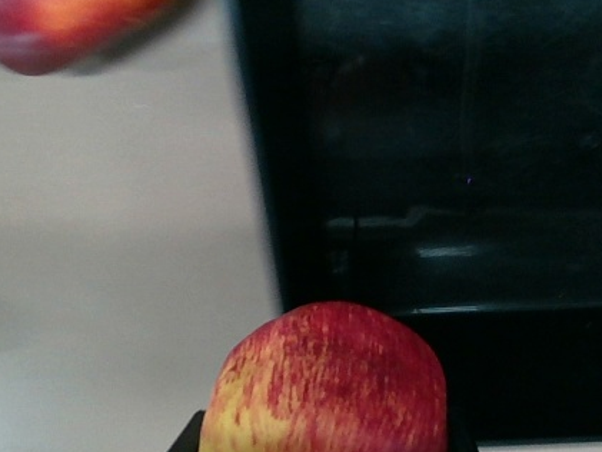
[request] Does this frame include the apple?
[reply] Yes
[request] Give the depth of pixel (127,306) relative to the camera.
[reply] That's 37.4 cm.
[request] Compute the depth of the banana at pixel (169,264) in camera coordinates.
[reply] I don't see a banana.
[request] From the camera's point of view, is pixel (256,46) or pixel (405,271) farther away?
[reply] Pixel (405,271) sits farther back.
